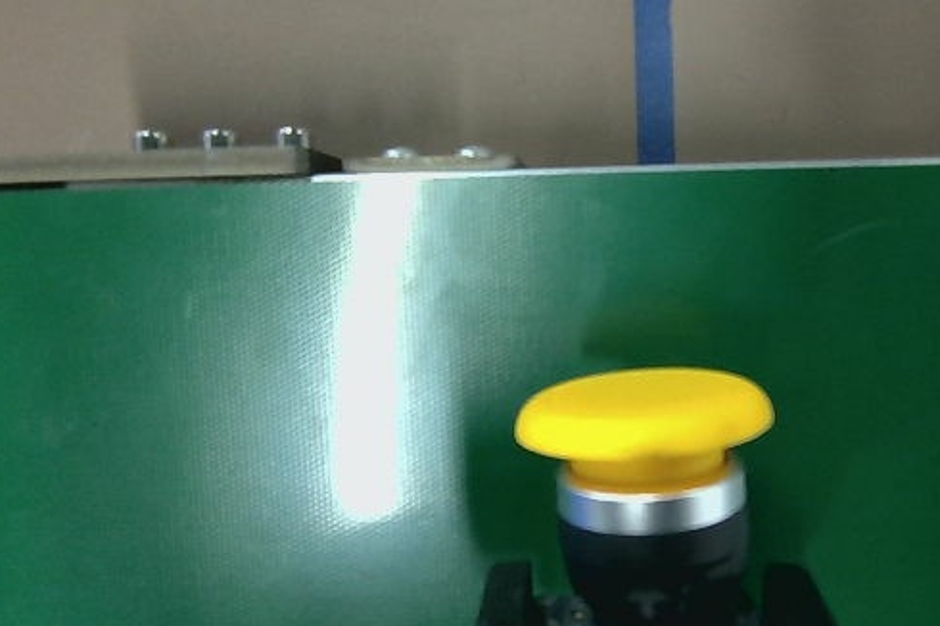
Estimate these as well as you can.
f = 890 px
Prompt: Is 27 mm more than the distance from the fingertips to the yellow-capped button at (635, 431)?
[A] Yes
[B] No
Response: [B] No

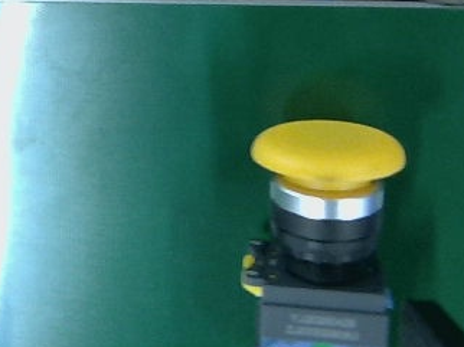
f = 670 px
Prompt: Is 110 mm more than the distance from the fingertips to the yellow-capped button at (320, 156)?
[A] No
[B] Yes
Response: [B] Yes

